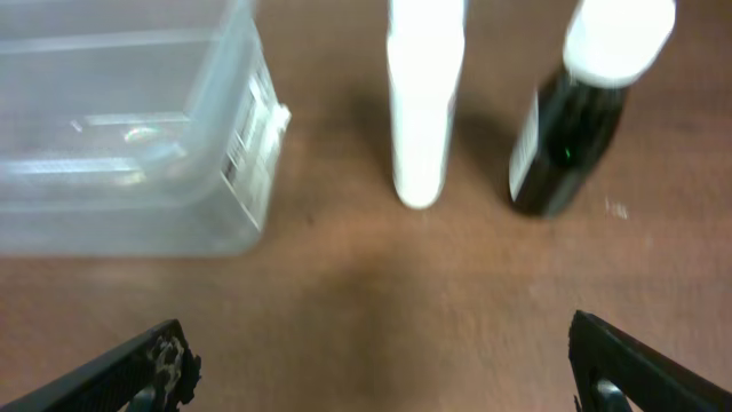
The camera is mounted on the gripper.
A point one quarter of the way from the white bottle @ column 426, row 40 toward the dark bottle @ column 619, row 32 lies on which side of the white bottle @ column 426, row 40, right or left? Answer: right
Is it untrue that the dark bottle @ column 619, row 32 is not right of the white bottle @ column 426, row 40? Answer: yes
